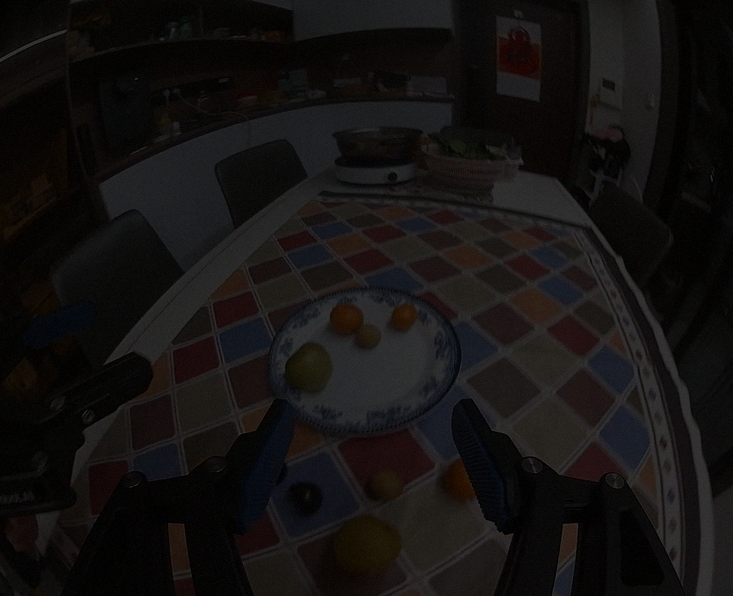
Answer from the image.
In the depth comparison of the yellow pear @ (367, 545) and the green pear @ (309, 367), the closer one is the yellow pear.
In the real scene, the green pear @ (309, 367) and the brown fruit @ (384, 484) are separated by 13.1 centimeters, point to point.
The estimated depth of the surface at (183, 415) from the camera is 28.8 centimeters.
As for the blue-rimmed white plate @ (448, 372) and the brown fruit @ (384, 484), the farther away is the blue-rimmed white plate.
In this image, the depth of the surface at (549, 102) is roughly 162.8 centimeters.
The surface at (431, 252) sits 52.0 centimeters from the camera.
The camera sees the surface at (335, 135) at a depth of 82.0 centimeters.
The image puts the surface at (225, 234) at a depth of 125.9 centimeters.
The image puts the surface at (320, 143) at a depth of 189.7 centimeters.
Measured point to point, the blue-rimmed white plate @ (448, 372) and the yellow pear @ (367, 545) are 19.2 centimeters apart.
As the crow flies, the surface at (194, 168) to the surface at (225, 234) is 34.8 centimeters.
